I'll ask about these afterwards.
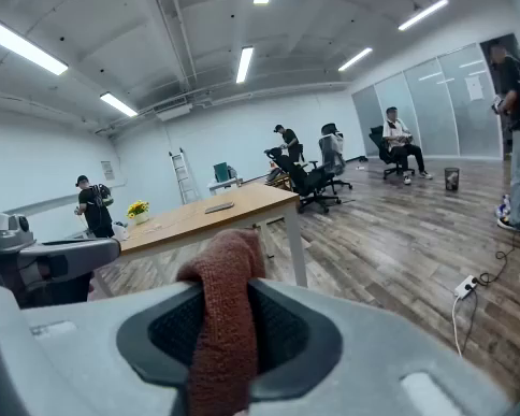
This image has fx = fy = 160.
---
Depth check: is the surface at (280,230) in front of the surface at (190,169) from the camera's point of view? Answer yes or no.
yes
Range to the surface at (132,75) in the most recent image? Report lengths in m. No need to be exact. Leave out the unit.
2.0
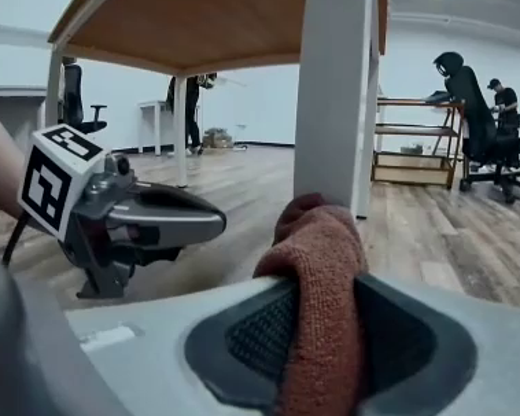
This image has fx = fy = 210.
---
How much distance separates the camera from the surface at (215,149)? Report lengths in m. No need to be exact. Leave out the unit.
3.8
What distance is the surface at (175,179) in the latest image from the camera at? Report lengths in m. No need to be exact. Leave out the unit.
1.6
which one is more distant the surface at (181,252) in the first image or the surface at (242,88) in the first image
surface at (242,88) in the first image
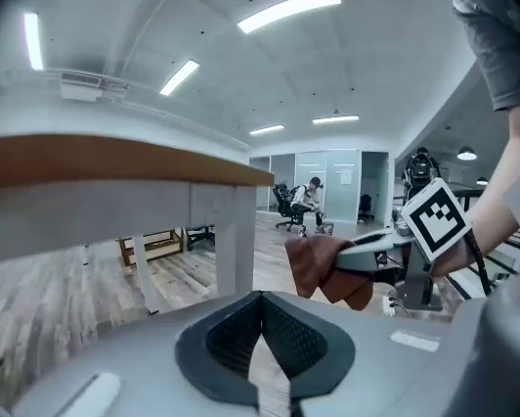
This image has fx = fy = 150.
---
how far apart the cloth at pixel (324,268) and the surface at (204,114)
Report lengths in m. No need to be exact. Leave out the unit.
5.3
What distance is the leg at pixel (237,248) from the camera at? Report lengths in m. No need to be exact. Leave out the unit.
0.2
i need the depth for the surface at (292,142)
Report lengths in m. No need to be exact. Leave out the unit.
5.3
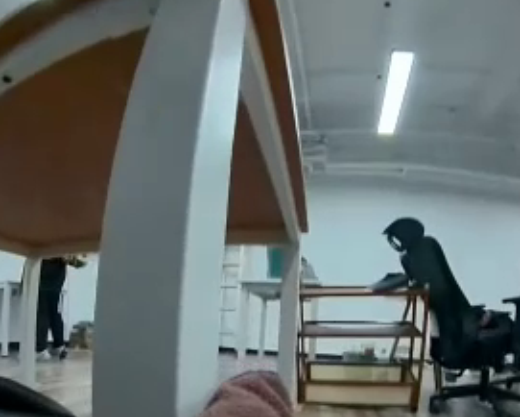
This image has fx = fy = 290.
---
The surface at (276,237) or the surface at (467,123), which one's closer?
surface at (276,237)
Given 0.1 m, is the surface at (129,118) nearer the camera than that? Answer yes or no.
no
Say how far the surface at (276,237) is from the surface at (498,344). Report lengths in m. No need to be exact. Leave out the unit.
1.2
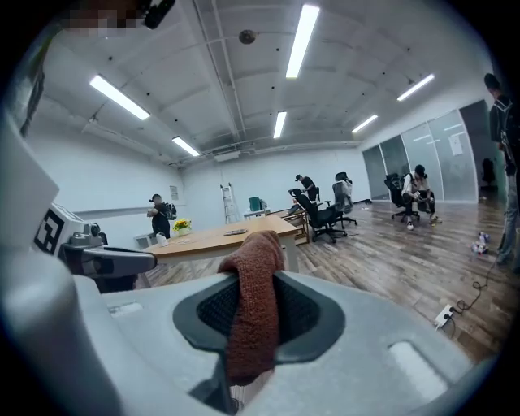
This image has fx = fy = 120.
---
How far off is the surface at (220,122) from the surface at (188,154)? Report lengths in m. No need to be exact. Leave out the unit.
1.8
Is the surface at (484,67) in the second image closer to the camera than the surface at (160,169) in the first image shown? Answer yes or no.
yes
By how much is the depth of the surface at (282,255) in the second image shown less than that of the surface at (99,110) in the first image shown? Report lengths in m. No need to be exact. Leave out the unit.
2.1
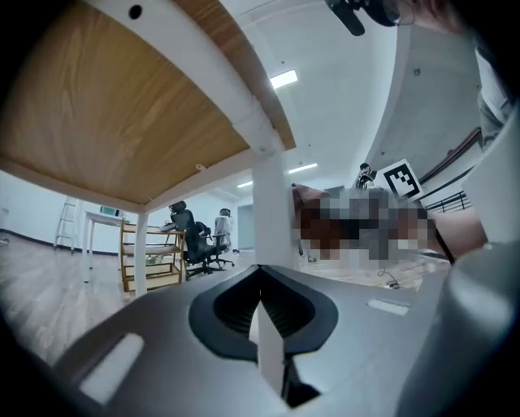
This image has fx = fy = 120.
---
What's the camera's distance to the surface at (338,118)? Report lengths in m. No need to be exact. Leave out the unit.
2.8
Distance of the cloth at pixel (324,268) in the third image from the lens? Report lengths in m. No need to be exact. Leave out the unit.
0.2
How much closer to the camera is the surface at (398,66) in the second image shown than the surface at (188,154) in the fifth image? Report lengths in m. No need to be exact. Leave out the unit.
1.2
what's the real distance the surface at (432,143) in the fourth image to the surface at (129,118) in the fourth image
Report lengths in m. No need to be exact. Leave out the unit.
5.0
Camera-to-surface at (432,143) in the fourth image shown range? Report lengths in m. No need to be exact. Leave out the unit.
4.2
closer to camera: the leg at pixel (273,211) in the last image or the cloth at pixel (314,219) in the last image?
leg
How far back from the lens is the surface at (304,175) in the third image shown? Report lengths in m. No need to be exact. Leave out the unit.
5.1
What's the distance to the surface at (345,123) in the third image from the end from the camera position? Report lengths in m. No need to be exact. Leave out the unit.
4.6
